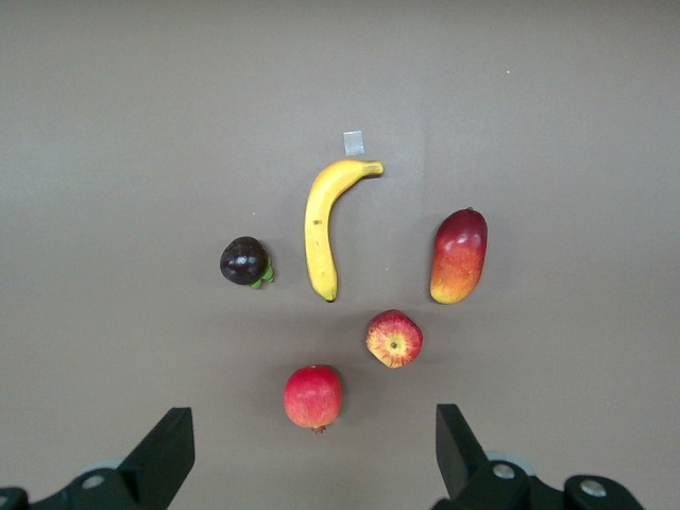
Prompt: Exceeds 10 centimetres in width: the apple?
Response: No

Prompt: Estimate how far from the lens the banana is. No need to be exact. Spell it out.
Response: Fifty-two centimetres

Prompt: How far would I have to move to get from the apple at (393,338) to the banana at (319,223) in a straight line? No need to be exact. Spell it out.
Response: Seventeen centimetres

